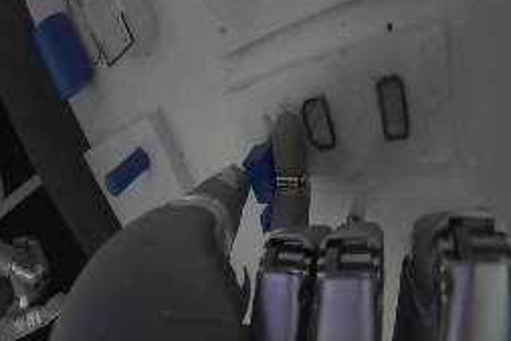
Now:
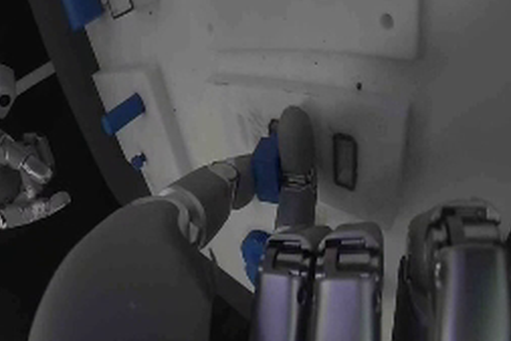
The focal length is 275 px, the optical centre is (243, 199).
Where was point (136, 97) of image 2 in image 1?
[138, 152]
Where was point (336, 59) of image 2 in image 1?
[361, 11]
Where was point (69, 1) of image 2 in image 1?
[57, 67]
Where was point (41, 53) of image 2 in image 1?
[25, 165]
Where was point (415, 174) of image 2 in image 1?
[460, 95]
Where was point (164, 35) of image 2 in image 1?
[165, 70]
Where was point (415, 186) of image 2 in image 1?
[462, 108]
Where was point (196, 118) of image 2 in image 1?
[210, 151]
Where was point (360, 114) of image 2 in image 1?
[400, 48]
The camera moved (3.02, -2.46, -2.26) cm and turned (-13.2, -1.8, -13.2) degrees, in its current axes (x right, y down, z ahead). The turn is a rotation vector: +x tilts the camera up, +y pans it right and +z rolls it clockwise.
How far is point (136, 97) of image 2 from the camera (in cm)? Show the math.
In image 1: (138, 152)
Lens distortion: too large to triangulate
Depth by eye: about 22.1 cm
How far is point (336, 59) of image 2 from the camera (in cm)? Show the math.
In image 1: (361, 11)
Lens distortion: too large to triangulate
Depth by eye: about 10.5 cm
